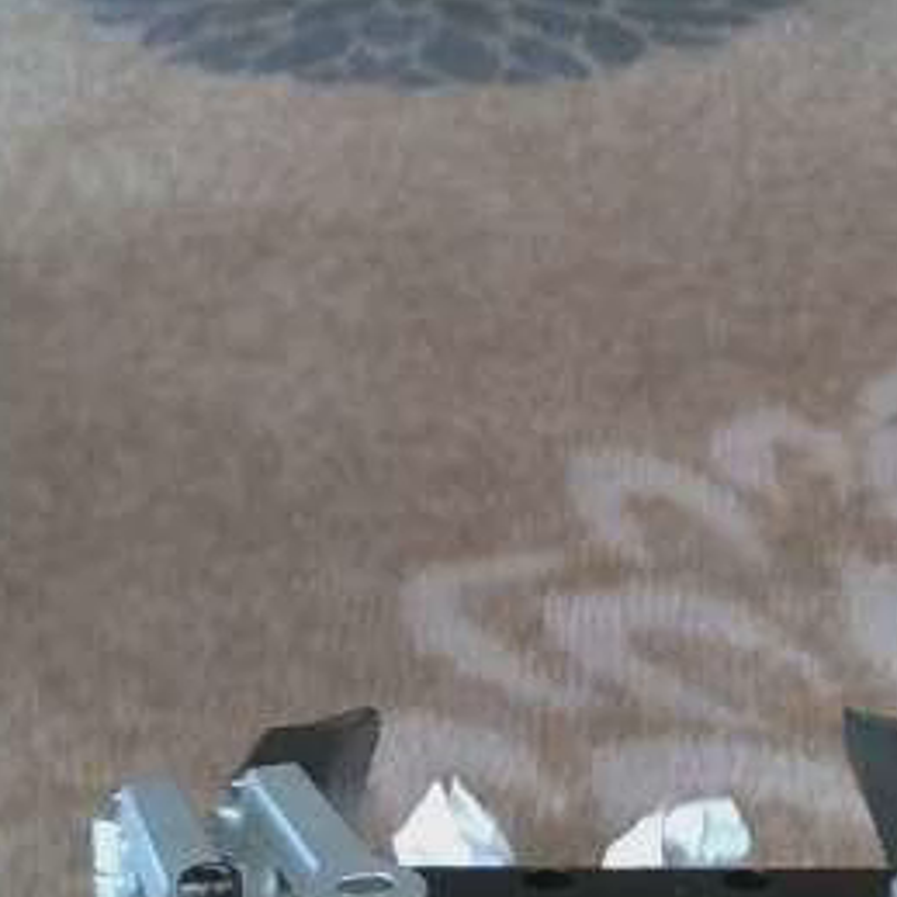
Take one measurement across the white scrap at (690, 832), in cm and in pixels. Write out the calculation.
Real size ≈ 2.2 cm
Edge pixels: (625, 832), (749, 832)
Size in the image = 749 - 625 = 124 px
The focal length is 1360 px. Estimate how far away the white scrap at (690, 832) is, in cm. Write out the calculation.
Depth = focal length * real size / size in the image = 1360 * 2.2 / 124 = 24.1 cm
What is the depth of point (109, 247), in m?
0.44
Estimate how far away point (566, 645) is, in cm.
29.6
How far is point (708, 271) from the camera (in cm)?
43.0
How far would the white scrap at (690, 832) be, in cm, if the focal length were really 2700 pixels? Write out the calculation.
Depth = focal length * real size / size in the image = 2700 * 2.2 / 124 = 47.9 cm
